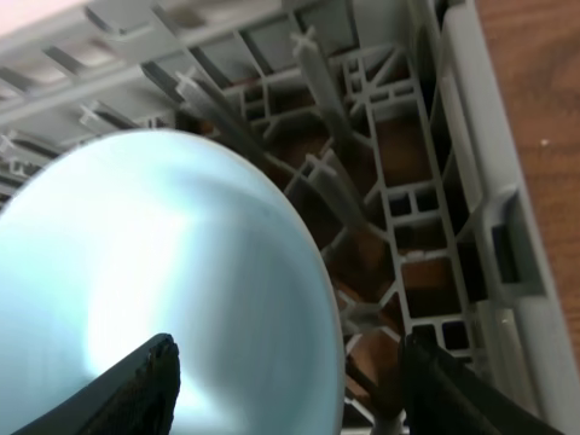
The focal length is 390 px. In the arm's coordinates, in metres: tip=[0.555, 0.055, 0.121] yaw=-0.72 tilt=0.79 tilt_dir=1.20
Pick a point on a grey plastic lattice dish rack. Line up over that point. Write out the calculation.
Grey plastic lattice dish rack: at (167, 71)
Going straight down, the gripper lands at: (355, 342)
Offset right in the image ≈ -0.102 m
Offset up in the image ≈ 0.158 m
Image right, in the arm's axes = (cos(yaw), sin(yaw)) = (cos(-0.72), sin(-0.72)) = (0.752, -0.659)
Image up, in the arm's axes = (-sin(yaw), cos(yaw)) = (0.659, 0.752)
Move = offset right × image right + offset up × image up = -0.102 × (0.752, -0.659) + 0.158 × (0.659, 0.752) = (0.027, 0.186) m
Goal = tip + move = (0.555, 0.055) + (0.027, 0.186) = (0.582, 0.241) m
Distance to move = √(0.027² + 0.186²) = 0.188 m
Lined up already (within 0.02 m)? 0.188 ≥ 0.02, so no
